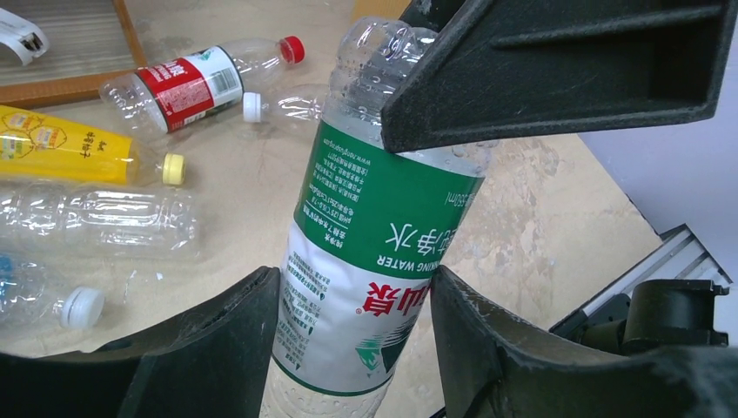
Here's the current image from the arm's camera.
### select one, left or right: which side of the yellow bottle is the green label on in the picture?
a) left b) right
b)

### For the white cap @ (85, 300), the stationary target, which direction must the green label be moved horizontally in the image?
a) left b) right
a)

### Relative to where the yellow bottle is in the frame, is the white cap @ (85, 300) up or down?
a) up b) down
b)

